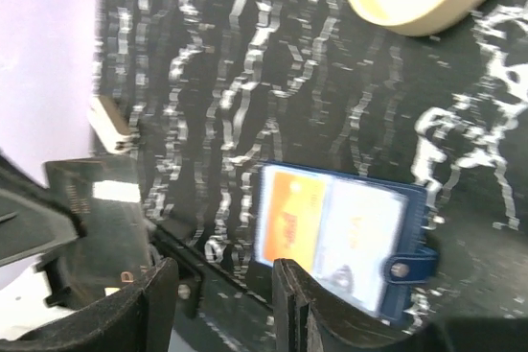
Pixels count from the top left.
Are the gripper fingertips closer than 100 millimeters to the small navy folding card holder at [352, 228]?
No.
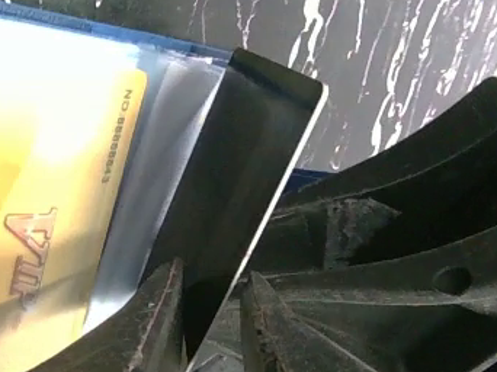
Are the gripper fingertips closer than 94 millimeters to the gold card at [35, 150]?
Yes.
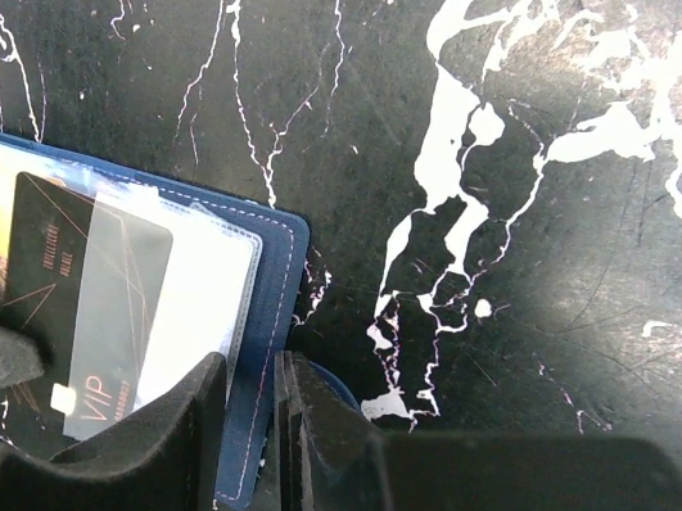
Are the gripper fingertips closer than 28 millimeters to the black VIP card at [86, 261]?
No.
